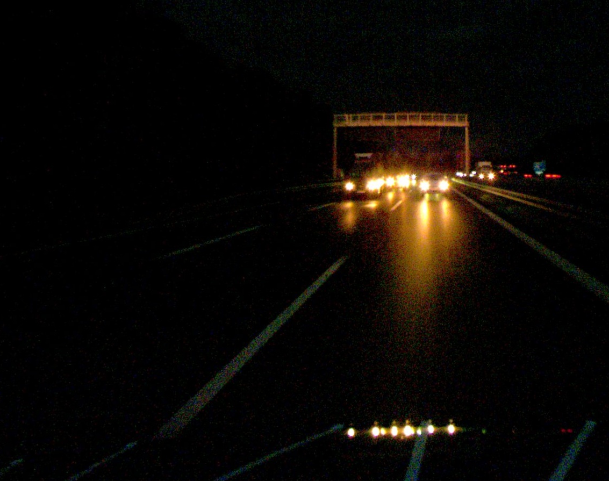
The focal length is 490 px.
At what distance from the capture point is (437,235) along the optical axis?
1237 centimetres

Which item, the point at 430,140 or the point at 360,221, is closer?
the point at 360,221

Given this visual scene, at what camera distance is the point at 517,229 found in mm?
12407

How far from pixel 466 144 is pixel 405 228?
50.8 m

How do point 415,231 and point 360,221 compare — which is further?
point 360,221

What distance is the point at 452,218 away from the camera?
16.3 m

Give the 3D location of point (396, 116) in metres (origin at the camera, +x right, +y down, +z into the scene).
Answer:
(10.86, -14.95, 58.03)

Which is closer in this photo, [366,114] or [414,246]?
[414,246]

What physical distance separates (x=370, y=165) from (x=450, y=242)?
821 inches

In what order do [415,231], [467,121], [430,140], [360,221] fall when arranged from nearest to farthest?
1. [415,231]
2. [360,221]
3. [467,121]
4. [430,140]

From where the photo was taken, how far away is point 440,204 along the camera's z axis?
23.0 meters

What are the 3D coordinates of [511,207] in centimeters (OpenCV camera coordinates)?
(771, -116, 1748)

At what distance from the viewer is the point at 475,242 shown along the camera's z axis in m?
10.8

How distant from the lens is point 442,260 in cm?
883

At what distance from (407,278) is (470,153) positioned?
5295 cm

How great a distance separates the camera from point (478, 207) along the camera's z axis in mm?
20165

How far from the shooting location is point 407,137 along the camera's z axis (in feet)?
195

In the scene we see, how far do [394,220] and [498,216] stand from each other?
3659mm

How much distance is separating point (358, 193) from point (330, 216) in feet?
37.8

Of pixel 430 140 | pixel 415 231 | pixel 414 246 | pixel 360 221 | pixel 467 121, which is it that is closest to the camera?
pixel 414 246

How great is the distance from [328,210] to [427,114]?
40.3 meters

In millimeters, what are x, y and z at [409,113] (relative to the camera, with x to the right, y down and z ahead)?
(12341, -15325, 57507)

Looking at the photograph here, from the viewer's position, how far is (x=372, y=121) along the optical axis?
5885cm
